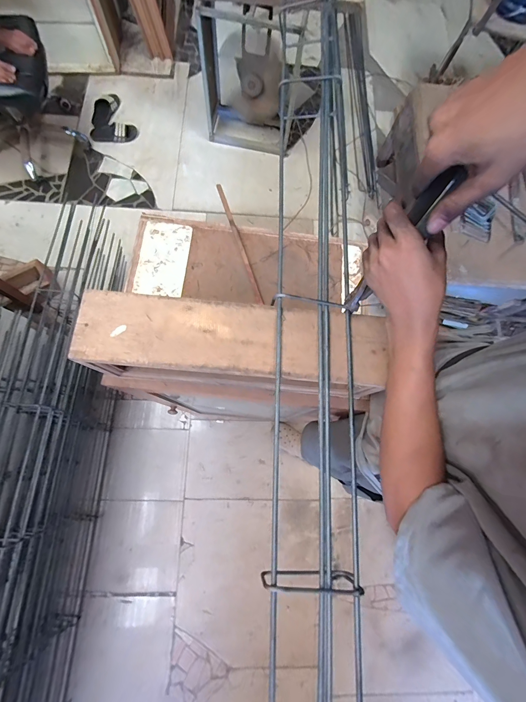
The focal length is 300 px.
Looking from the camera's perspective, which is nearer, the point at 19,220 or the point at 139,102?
the point at 19,220

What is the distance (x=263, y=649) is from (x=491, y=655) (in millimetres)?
1407

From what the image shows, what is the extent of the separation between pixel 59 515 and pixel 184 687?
84.2 cm

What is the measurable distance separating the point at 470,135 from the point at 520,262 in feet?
4.629

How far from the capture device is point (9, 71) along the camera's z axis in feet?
4.466

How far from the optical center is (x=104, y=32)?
1.809 m

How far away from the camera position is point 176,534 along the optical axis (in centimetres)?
131.4

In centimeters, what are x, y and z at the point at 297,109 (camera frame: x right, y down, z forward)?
(21.8, -153.2, 191.1)

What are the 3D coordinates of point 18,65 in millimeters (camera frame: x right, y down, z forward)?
(-1098, -1285, 1357)

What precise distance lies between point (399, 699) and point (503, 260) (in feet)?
6.165

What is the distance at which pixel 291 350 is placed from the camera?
426mm

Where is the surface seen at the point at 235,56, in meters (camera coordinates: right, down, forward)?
(-0.160, -1.680, 1.722)

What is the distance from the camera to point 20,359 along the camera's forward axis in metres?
1.084

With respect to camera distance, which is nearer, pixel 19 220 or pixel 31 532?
pixel 31 532

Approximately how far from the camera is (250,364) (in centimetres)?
41.9

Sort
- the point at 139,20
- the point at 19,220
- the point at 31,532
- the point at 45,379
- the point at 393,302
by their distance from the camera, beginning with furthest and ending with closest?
the point at 139,20, the point at 19,220, the point at 45,379, the point at 31,532, the point at 393,302

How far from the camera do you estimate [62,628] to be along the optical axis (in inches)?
45.17

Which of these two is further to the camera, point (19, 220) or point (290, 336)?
point (19, 220)

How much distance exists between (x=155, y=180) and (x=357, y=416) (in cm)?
180.6

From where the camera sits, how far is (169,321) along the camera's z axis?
0.428 m

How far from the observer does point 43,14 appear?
5.646ft

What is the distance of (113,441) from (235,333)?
4.018ft

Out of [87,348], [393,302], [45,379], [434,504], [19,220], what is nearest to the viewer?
[434,504]
